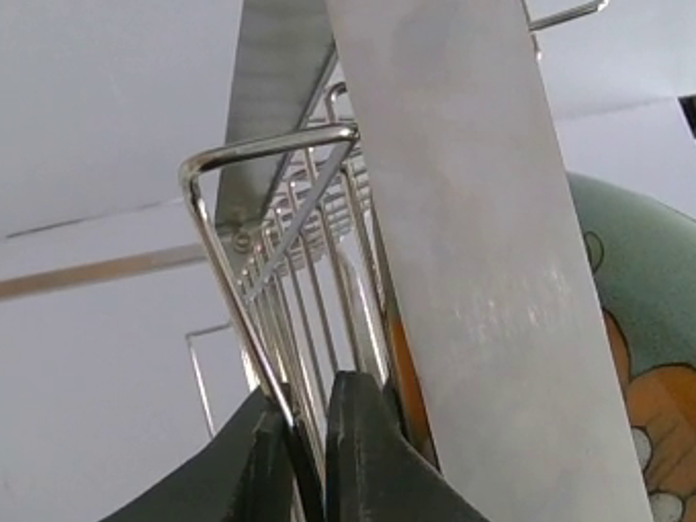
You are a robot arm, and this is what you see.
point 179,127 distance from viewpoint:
714 mm
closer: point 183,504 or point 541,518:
point 183,504
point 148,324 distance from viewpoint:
873 mm
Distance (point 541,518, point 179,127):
624 mm
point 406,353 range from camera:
146 mm
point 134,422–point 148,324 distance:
106 mm
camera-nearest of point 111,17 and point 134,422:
point 111,17
